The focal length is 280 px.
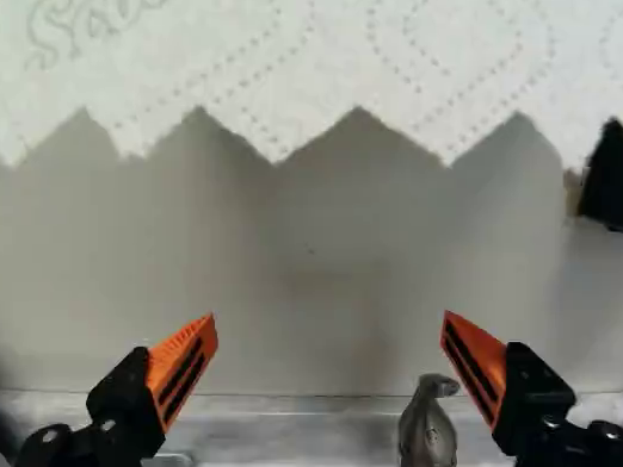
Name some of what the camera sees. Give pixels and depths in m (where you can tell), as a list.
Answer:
- wall (316, 352): 0.326 m
- serrated paper towel (338, 39)

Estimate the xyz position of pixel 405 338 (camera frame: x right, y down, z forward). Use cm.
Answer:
(10.7, 12.1, 31.3)

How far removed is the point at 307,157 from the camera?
9.81 inches

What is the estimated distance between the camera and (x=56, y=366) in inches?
14.02

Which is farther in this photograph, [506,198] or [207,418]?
[207,418]

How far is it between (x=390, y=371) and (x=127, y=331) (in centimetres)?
31.4

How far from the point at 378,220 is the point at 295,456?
12.84 inches

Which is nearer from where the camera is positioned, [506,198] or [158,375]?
[158,375]

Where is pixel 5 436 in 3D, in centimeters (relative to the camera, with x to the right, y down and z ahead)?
(-40.8, 27.0, 36.1)

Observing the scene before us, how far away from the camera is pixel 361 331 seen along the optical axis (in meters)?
0.31

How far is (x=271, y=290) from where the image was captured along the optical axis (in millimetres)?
299

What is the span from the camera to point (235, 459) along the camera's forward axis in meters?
0.35

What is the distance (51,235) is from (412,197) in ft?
1.15

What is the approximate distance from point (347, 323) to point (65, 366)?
359 millimetres

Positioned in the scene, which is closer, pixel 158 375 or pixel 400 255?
pixel 158 375

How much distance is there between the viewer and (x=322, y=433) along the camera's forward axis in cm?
33.8

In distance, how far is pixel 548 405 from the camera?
3.88 inches

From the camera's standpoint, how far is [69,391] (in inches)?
14.57
